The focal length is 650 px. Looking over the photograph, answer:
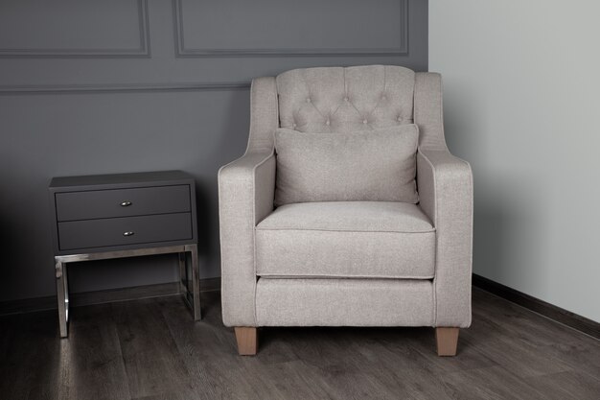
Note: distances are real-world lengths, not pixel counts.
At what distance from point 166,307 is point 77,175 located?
631mm

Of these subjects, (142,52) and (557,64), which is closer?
(557,64)

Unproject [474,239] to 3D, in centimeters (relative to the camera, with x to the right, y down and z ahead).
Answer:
(74, 17, 275)

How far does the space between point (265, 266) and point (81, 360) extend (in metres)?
0.67

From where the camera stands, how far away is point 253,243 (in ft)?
6.43

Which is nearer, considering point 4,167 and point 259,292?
point 259,292

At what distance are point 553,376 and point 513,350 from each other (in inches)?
8.2

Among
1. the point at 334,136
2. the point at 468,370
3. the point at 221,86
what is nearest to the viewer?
the point at 468,370

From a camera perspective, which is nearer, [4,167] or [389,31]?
[4,167]

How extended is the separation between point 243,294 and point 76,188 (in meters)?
0.74

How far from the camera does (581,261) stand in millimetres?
2189

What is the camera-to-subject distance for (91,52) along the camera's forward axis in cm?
254

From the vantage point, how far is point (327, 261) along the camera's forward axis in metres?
1.95

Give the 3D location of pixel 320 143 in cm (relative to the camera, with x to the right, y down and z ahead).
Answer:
(7, -20, 229)

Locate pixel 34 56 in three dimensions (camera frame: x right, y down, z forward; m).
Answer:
(-1.01, -0.55, 2.48)

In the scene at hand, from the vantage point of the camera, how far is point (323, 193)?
2.26 m

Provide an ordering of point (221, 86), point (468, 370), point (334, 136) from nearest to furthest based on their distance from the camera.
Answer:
point (468, 370)
point (334, 136)
point (221, 86)

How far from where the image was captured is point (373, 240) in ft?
6.34

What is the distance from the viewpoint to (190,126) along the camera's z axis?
2.72 m

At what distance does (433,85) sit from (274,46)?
2.34ft

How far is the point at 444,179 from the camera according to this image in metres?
1.90

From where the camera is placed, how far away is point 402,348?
2066 millimetres

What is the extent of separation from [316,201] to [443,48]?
3.56 ft
